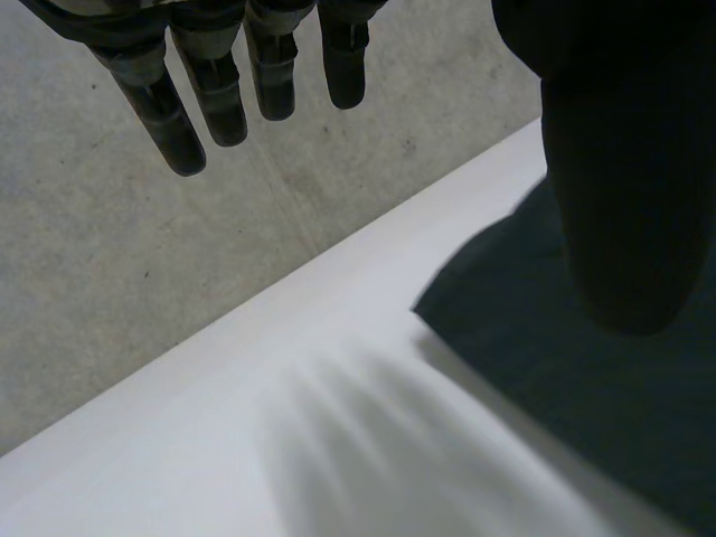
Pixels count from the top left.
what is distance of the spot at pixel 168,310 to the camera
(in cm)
57.9 cm
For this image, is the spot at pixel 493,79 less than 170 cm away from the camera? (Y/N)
Y
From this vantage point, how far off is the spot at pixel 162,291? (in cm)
57.2 cm
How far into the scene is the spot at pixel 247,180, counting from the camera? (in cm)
59.5 cm
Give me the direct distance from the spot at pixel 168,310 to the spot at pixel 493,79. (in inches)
24.6 in
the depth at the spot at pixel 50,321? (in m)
0.527 m
